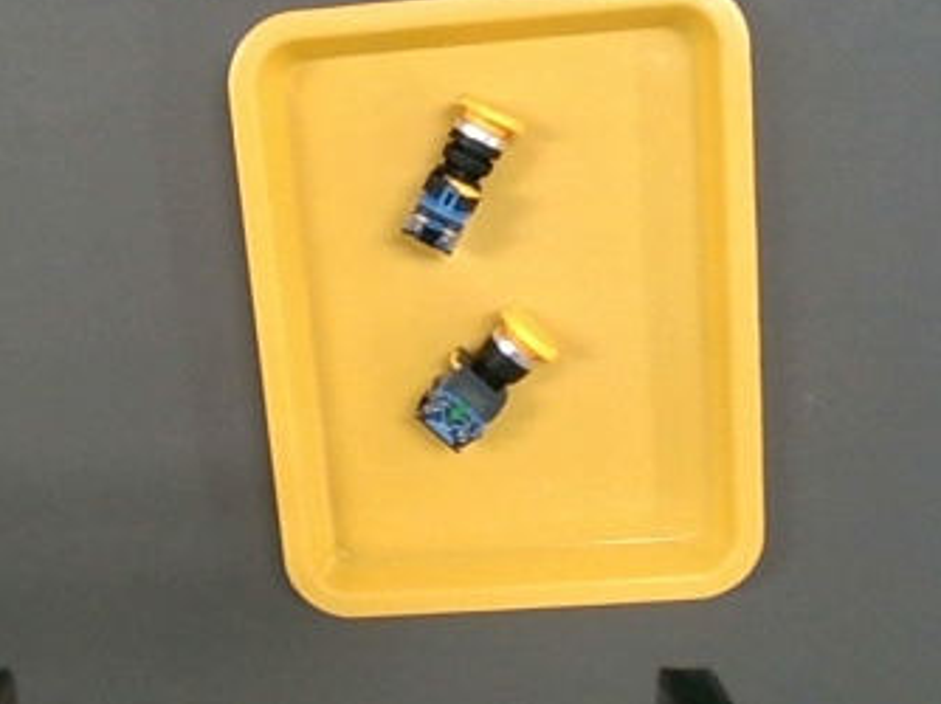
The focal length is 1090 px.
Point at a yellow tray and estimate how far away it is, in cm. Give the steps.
Pixel: (609, 488)
Edge pixels: (259, 314), (756, 282)
Size in the image = sqrt((756 - 259)^2 + (314 - 282)^2) = 498 px
Real size ≈ 26.2 cm
Distance from the camera = focal length * real size / size in the image = 1090 * 26.2 / 498 = 57.3 cm
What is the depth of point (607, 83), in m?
0.57
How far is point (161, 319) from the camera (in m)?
0.62
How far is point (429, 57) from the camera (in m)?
0.58
